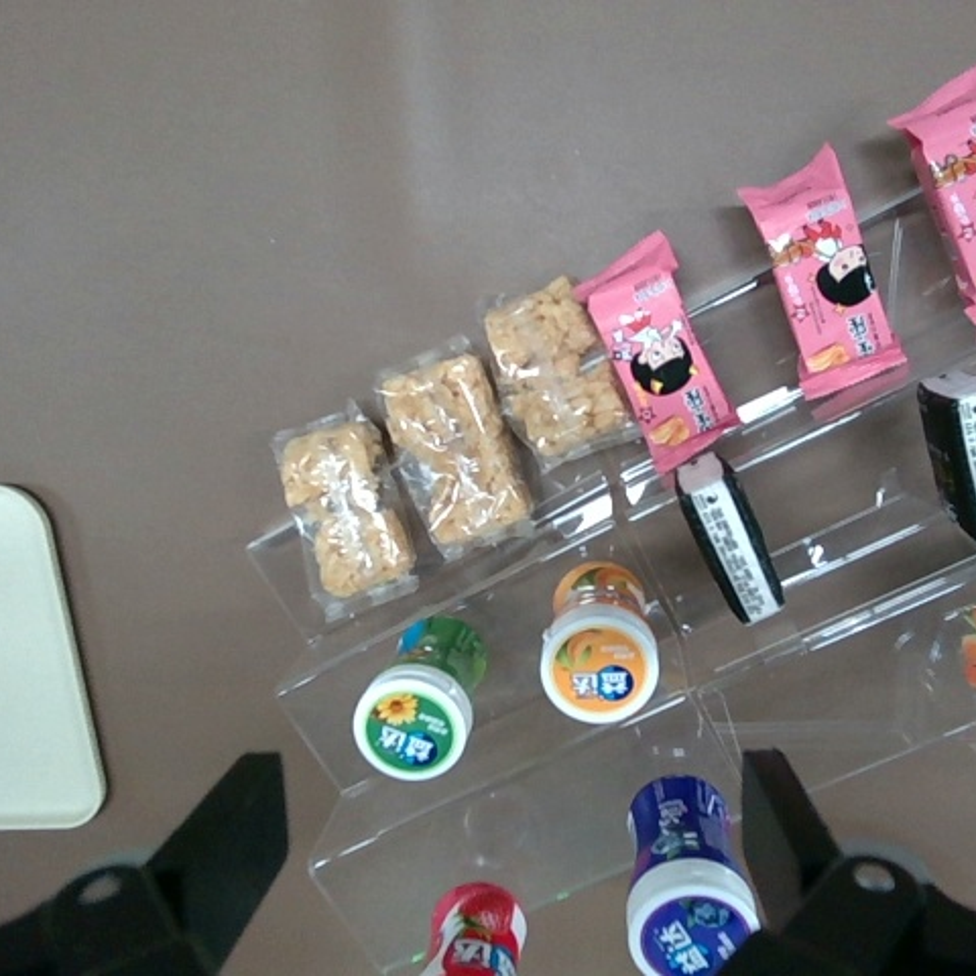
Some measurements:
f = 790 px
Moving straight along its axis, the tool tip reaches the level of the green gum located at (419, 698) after 20.7 cm.
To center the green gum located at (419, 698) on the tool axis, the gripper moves 6.2 cm left and 7.3 cm down.
